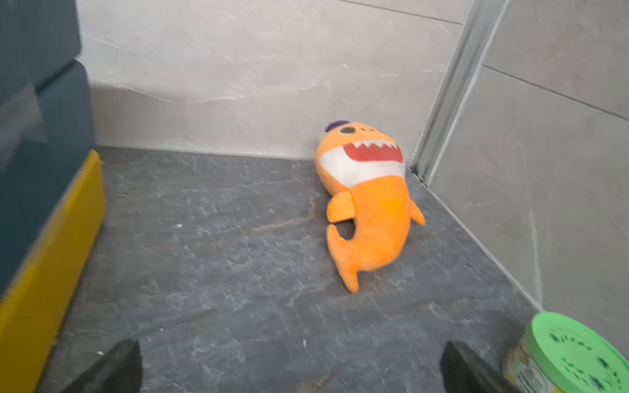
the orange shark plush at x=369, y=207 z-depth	356 millimeters
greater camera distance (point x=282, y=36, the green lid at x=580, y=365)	point x=282, y=36
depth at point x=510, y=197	477 millimeters
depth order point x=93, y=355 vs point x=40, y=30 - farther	point x=93, y=355
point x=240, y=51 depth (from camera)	424 millimeters
